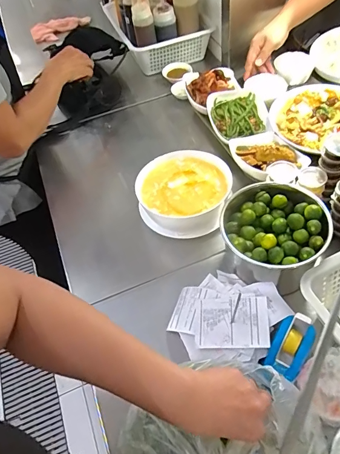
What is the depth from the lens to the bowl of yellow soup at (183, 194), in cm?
74.6
